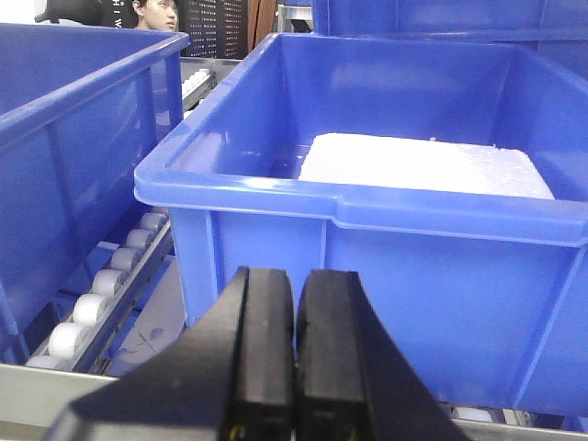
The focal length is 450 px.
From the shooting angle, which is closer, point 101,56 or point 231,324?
point 231,324

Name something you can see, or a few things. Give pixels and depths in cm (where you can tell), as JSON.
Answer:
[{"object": "blue crate", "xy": [387, 248], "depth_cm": 26.2}, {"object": "white slab", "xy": [423, 166], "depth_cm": 48.9}, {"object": "person", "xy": [151, 14]}]

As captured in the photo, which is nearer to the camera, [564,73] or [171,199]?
[171,199]

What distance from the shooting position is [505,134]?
0.60 meters

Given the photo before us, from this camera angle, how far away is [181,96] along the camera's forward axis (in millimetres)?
676

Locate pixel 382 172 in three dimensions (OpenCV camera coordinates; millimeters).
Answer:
(105, -30, 478)

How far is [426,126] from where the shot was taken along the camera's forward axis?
2.195ft

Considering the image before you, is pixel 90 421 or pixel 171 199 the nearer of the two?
pixel 90 421

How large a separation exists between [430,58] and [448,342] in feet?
1.50

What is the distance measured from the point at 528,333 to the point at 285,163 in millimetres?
421

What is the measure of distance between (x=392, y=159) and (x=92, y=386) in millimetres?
361

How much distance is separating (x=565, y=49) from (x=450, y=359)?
51.6cm

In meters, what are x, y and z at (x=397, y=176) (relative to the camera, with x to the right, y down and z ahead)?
(0.117, -0.024, 0.467)

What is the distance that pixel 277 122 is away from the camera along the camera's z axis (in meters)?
0.65

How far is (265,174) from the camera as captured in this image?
1.897ft

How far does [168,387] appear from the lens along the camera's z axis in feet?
0.22

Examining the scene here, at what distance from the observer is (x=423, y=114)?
2.174 ft

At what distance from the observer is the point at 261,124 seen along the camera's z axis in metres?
0.54
